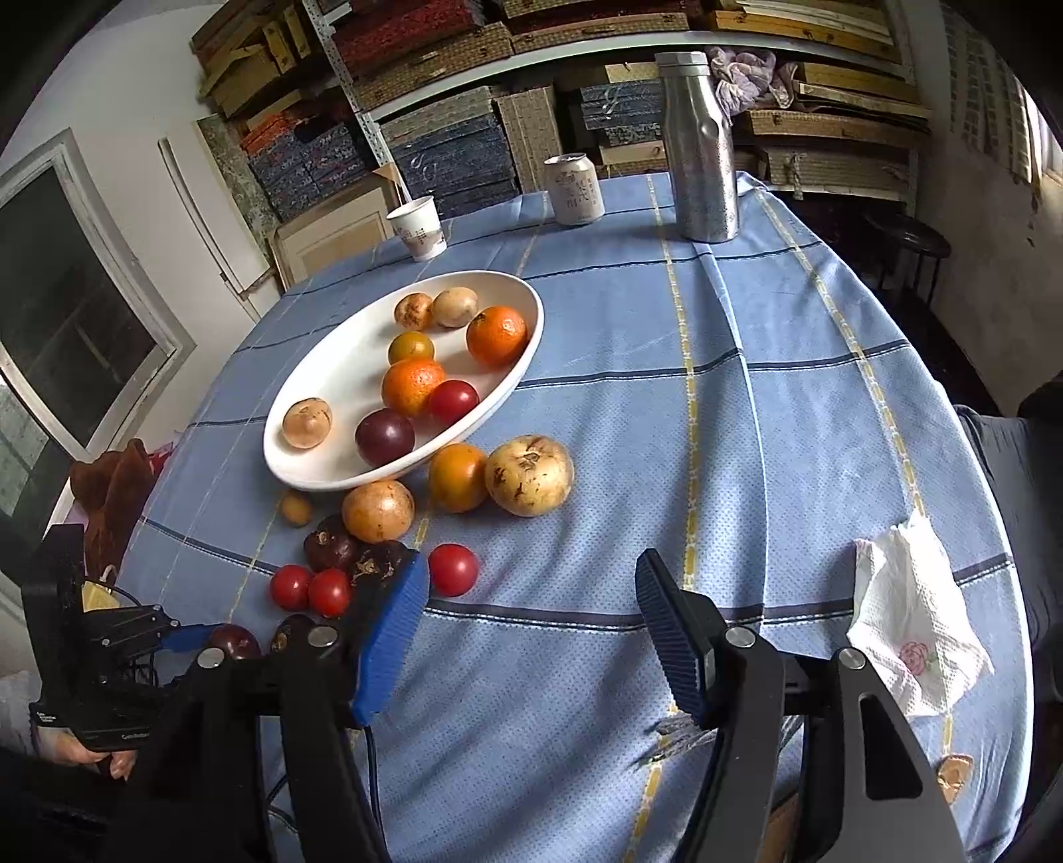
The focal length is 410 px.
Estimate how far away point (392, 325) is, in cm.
38.8
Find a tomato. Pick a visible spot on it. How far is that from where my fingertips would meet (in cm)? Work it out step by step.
Where the fingertips would meet: at (538, 565), depth ≈ 12.9 cm
Tomato: at (452, 564), depth ≈ 19.4 cm
Forward = object depth - fingertip depth = 19.4 - 12.9 = 6.5 cm
Right of the fingertips ≈ -4.2 cm
Down from the fingertips ≈ 1.9 cm
Total distance = sqrt(forward^2 + right^2 + down^2) = sqrt(6.5^2 + (-4.2)^2 + 1.9^2) = 8.0 cm
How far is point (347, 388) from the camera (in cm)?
34.7
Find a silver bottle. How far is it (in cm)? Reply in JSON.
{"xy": [699, 151], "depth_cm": 28.8}
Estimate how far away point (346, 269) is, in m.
0.63
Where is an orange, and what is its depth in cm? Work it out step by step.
Pixel: (496, 336)
Opposite edges: (477, 360), (518, 312)
Apparent size = sqrt((518 - 477)^2 + (360 - 312)^2) = 63 px
True size ≈ 4.5 cm
Distance from the camera = focal length * true size / apparent size = 410 * 4.5 / 63 = 29.3 cm
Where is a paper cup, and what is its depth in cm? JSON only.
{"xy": [415, 220], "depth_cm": 47.8}
